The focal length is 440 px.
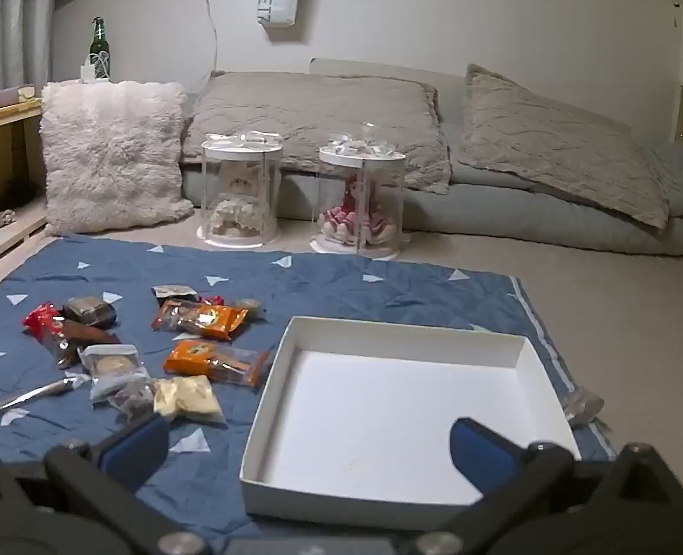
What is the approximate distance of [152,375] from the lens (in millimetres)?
509

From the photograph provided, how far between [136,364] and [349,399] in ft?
0.885

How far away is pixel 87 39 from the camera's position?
3.898 ft

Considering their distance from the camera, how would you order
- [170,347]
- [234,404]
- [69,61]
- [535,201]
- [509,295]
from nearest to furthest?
1. [234,404]
2. [170,347]
3. [509,295]
4. [535,201]
5. [69,61]

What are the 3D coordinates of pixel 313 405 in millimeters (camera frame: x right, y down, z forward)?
(-32, 147, 485)

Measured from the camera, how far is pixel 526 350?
54.6cm

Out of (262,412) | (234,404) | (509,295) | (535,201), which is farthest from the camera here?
(535,201)

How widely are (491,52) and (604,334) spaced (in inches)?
40.59

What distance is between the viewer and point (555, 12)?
118.3 centimetres

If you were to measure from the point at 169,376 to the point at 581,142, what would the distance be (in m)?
1.256

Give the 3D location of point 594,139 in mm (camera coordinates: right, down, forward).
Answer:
(795, -446, 1149)

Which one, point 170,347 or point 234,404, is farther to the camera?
point 170,347

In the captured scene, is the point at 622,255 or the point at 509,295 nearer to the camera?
the point at 509,295

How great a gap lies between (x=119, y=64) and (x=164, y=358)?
4.133 feet

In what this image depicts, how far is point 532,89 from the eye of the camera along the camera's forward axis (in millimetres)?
1317

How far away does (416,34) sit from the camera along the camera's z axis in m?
1.256

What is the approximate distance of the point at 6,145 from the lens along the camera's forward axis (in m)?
0.941

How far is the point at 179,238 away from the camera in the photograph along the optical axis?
3.078 feet

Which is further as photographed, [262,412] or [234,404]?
[234,404]

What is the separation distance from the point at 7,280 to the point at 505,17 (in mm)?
1581

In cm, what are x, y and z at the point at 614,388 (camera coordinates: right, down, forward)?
(42.9, 16.0, 56.5)

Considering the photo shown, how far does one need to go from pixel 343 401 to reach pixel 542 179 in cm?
92.1

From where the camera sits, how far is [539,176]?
1.097m
